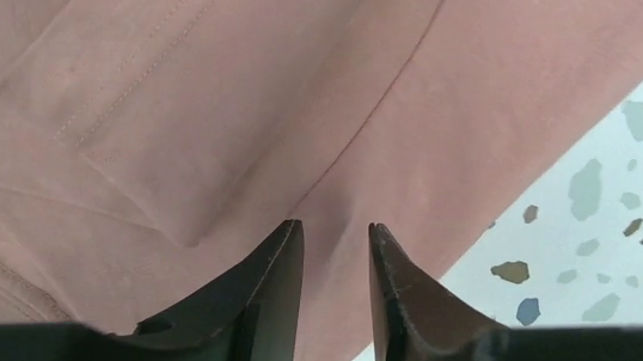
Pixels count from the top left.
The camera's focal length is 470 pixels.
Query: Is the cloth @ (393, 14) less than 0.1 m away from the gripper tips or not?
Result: yes
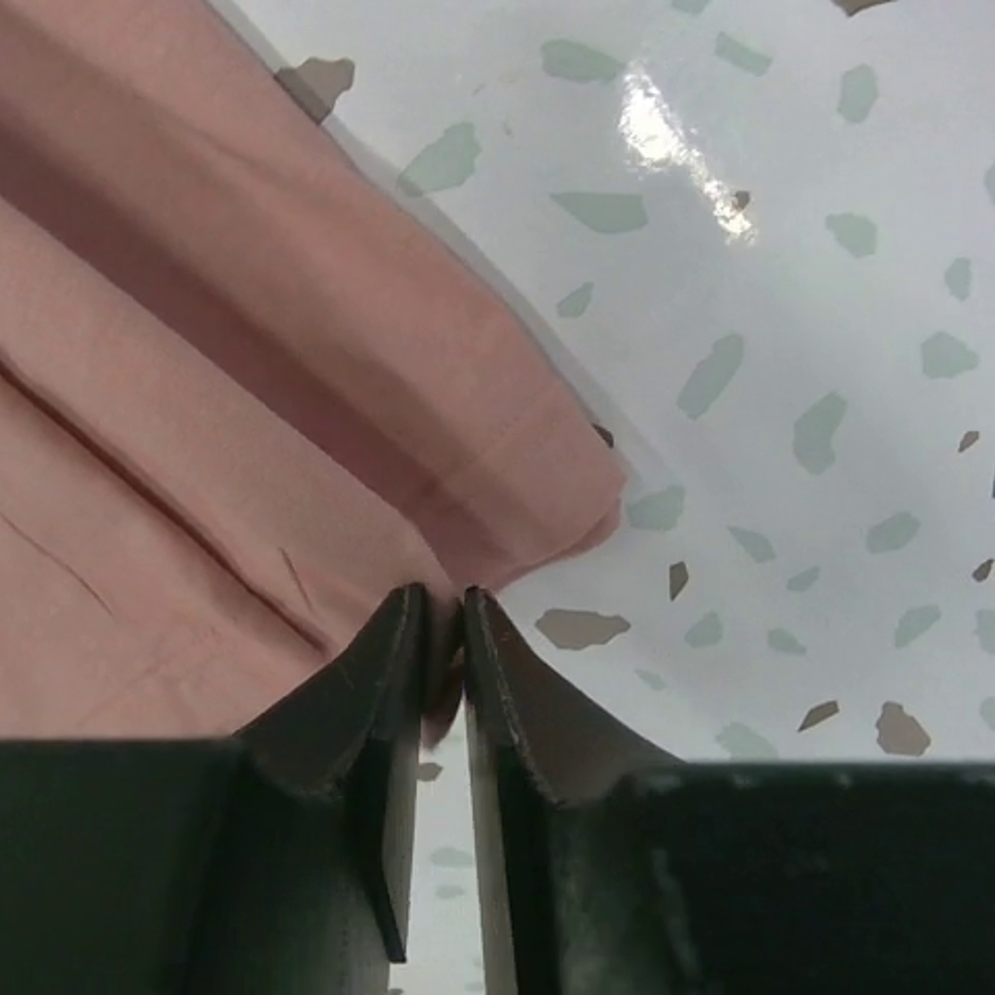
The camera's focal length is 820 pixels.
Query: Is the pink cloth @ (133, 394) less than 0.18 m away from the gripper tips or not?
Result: yes
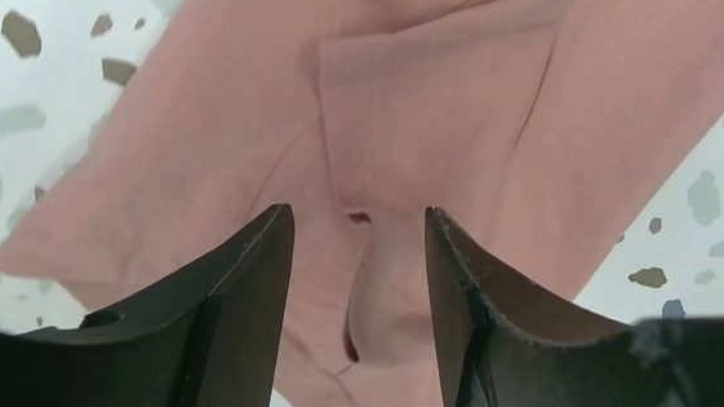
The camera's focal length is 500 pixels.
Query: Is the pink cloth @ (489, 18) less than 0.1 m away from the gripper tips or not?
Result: yes
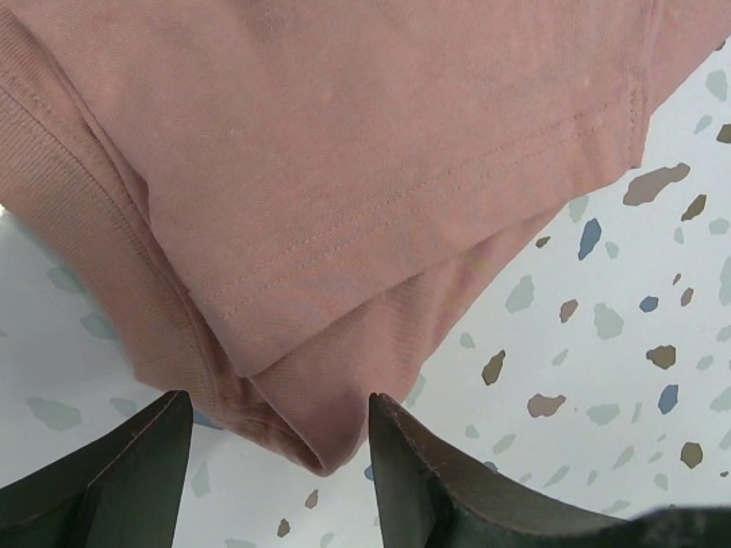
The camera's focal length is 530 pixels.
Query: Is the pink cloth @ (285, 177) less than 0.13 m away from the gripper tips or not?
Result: yes
